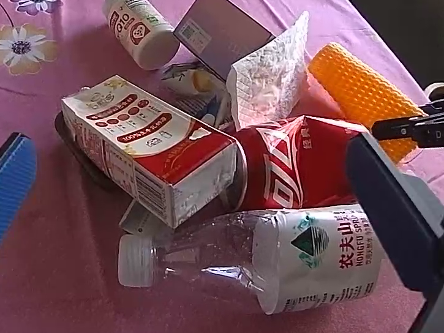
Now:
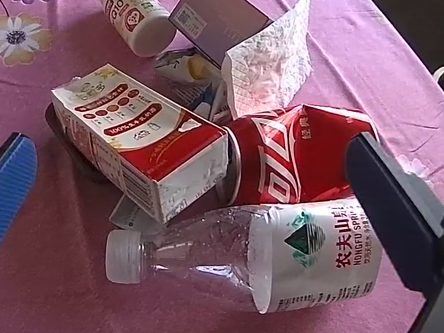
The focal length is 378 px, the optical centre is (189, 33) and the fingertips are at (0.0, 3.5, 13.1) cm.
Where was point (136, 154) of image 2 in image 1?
[150, 160]
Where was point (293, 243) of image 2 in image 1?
[299, 245]
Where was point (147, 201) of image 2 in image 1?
[160, 206]
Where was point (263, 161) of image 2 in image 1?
[268, 169]
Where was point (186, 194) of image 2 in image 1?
[197, 199]
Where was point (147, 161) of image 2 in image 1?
[162, 166]
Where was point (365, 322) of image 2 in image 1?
[366, 325]
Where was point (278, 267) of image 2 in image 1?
[285, 269]
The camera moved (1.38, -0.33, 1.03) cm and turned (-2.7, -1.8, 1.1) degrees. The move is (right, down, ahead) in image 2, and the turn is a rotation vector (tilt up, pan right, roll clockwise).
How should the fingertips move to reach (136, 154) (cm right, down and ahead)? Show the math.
In image 1: (150, 160)
Lens distortion: small
Corrected for the turn = (150, 160) rotated by (2.7, 1.8, -1.1) degrees = (165, 141)
Parallax in x = 165 - 136 = 29 px
Pixels from centre = 165 - 189 = -24 px
Depth = (focal length * move right - pixels from centre * move ahead) / parallax = (378 * 1.38 - (-24) * 1.03) / 29 = (521.64 - (-24.72)) / 29 = 546.36 / 29 = 18.8 cm
Right of the camera ≈ -2.8 cm
Down from the camera ≈ 6.3 cm
Offset = (right, down, depth) - fingertips = (-2.8, 6.3, 18.8) - (0.0, 3.5, 13.1) = (-2.8, 2.8, 5.7) cm
Between the fingers? no
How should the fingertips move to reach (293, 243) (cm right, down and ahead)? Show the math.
In image 1: (299, 245)
Lens distortion: too large to triangulate
Depth ≈ 16.9 cm
Right of the camera ≈ 5.4 cm
Down from the camera ≈ 10.9 cm
Offset = (right, down, depth) - fingertips = (5.4, 10.9, 16.9) - (0.0, 3.5, 13.1) = (5.4, 7.4, 3.8) cm
Between the fingers? no
